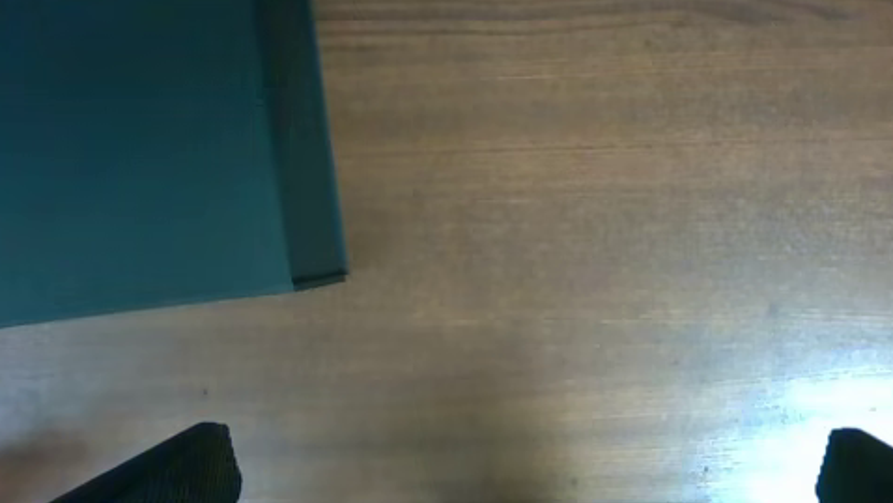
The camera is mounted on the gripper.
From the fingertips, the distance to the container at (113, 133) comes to 31.1 centimeters.
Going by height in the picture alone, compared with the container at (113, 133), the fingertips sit lower.
